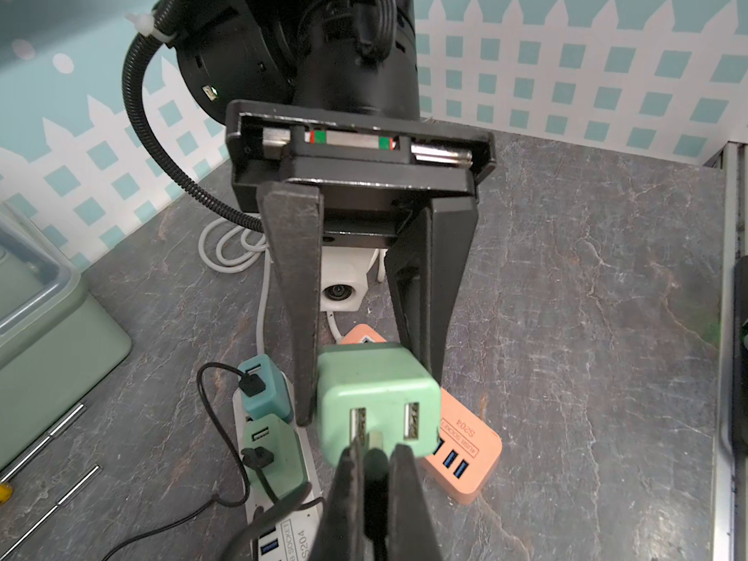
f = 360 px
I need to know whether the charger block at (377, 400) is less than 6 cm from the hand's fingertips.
yep
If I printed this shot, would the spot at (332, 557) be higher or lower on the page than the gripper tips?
lower
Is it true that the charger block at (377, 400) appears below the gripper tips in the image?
nope
